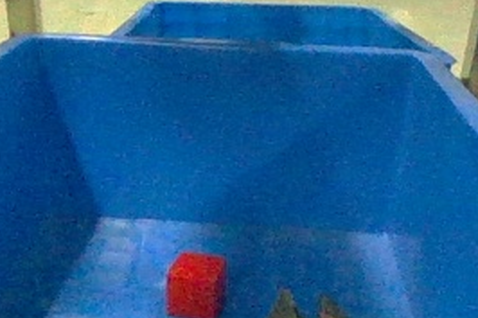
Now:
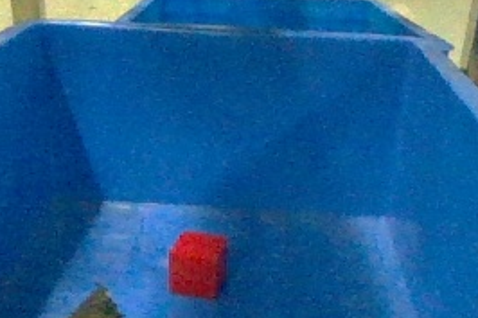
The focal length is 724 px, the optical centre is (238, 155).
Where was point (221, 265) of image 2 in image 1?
[219, 287]
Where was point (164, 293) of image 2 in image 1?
[161, 316]
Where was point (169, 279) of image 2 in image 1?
[166, 301]
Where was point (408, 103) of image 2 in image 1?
[410, 118]
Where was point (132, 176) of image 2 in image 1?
[129, 193]
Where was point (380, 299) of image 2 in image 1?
out of view
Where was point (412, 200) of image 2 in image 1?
[415, 218]
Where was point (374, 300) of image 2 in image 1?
out of view
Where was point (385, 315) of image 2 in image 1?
out of view
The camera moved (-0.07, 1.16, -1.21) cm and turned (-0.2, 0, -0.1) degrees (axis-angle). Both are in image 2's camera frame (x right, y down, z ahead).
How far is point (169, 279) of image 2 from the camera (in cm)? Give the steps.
Match in image 1: (166, 301)
Lens distortion: small
Corrected for the turn = (166, 301) rotated by (0.2, 0, 0.1) degrees = (166, 298)
Shift in y = 298 - 279 = 19 px
Pixels from centre = 298 - 155 = 143 px
Depth = (focal length * move down - pixels from centre * move ahead) / shift = (724 * 1.16 - 143 * (-1.21)) / 19 = (839.84 - (-173.03)) / 19 = 1012.87 / 19 = 53.3 cm
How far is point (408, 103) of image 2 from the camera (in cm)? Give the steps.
Match in image 1: (410, 118)
Lens distortion: small
Corrected for the turn = (410, 118) rotated by (0.2, 0, 0.1) degrees = (410, 116)
Shift in y = 116 - 103 = 13 px
Pixels from centre = 116 - 155 = -39 px
Depth = (focal length * move down - pixels from centre * move ahead) / shift = (724 * 1.16 - (-39) * (-1.21)) / 13 = (839.84 - 47.19) / 13 = 792.65 / 13 = 61.0 cm
